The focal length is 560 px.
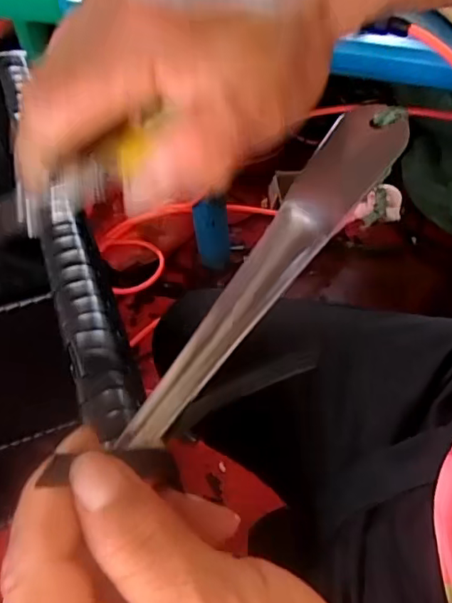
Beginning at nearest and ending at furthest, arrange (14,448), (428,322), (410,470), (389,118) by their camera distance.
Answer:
(389,118) < (410,470) < (428,322) < (14,448)

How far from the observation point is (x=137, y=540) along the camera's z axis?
0.437 ft

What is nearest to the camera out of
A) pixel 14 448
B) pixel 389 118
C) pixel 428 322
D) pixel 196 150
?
pixel 196 150

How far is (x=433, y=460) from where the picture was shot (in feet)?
1.017

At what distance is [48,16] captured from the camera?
723 millimetres

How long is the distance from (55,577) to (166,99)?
131mm

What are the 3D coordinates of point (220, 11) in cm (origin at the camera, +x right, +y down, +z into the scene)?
(-0.1, -8.4, 17.0)

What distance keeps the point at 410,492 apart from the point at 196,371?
18.3 cm

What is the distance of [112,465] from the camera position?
15.0 cm

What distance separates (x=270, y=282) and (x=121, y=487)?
0.088 metres

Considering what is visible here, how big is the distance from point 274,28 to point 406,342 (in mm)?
298

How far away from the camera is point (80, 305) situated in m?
0.236

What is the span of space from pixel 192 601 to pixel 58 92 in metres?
0.143

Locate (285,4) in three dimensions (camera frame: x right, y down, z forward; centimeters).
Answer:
(1.9, -9.2, 18.0)

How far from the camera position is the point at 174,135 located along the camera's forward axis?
0.553 feet

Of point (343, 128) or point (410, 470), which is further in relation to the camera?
point (410, 470)

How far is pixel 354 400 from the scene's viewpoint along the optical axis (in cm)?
37.8

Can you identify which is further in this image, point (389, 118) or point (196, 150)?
point (389, 118)

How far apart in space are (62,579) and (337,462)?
0.850ft

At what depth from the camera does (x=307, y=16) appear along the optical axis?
184 millimetres

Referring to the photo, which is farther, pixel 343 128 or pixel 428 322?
pixel 428 322

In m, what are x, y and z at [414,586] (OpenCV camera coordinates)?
(0.096, 0.145, 0.269)

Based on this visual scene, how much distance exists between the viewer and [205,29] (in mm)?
169
